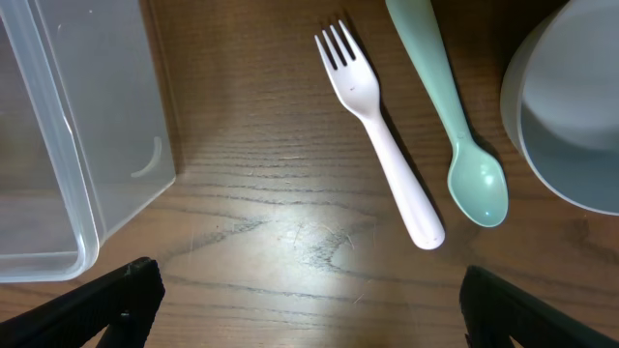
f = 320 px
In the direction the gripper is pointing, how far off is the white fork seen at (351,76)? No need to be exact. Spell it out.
thirteen centimetres

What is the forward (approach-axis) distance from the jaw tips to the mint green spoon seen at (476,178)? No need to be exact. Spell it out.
eleven centimetres

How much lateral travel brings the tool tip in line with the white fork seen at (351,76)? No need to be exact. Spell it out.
right by three centimetres

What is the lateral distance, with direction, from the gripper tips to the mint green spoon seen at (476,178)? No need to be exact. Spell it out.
right by eleven centimetres

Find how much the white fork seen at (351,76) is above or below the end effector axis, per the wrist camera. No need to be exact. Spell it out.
up by five centimetres

